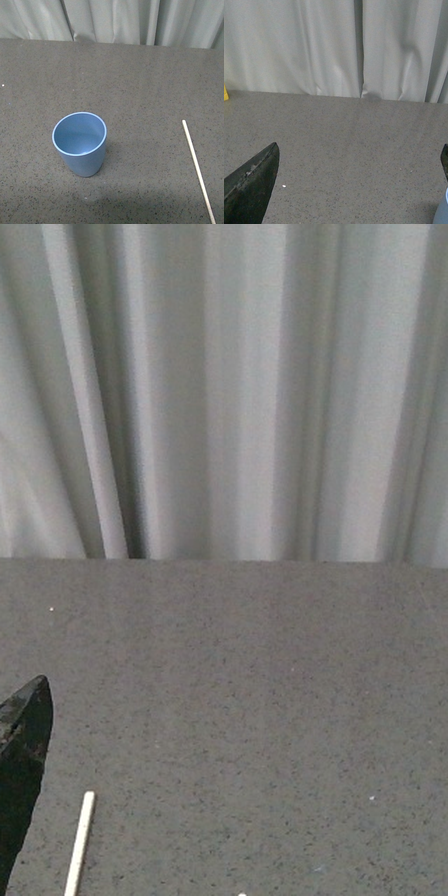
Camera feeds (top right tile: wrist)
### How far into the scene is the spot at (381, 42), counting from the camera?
~578 mm.

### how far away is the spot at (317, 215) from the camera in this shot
~331 mm.

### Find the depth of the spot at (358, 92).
~681 mm.

